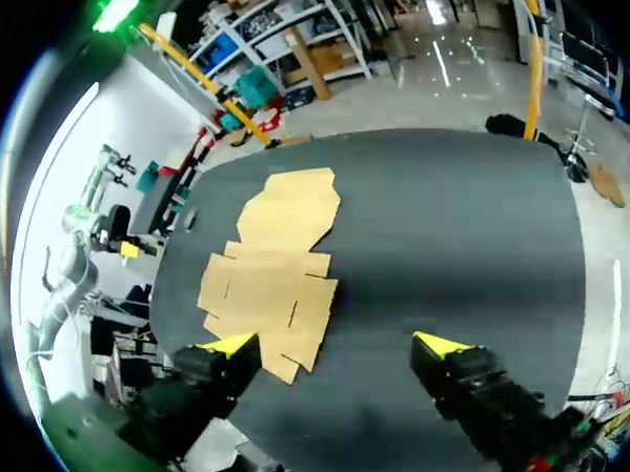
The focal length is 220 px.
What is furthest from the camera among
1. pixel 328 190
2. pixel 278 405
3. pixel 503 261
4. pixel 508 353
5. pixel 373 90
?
pixel 373 90

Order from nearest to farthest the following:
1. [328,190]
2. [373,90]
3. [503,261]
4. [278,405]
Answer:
[503,261] < [278,405] < [328,190] < [373,90]

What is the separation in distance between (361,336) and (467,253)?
0.187 meters

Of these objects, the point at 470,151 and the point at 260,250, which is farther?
the point at 260,250

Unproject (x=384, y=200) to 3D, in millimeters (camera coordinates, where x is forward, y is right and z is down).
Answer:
(348, 114, -60)

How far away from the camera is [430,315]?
0.789 ft

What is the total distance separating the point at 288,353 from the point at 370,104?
206.6 cm

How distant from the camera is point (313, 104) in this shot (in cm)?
220.6

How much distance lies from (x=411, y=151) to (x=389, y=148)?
46 millimetres

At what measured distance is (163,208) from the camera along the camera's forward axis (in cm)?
121.0

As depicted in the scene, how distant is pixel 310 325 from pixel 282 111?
107.05 inches

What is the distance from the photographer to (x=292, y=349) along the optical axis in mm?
317

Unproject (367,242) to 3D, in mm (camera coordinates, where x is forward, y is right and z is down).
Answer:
(332, 81, 9)

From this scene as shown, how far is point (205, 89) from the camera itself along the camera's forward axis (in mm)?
2591

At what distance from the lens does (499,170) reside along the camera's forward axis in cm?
25.9

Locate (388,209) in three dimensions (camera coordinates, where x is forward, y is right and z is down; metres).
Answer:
(0.337, 0.117, -0.043)

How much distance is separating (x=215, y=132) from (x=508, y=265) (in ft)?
13.043

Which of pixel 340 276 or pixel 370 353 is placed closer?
pixel 370 353

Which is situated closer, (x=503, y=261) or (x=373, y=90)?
(x=503, y=261)

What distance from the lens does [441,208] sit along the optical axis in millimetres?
291

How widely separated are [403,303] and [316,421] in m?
0.226

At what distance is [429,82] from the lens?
1.526 metres

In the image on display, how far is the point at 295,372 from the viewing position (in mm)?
297
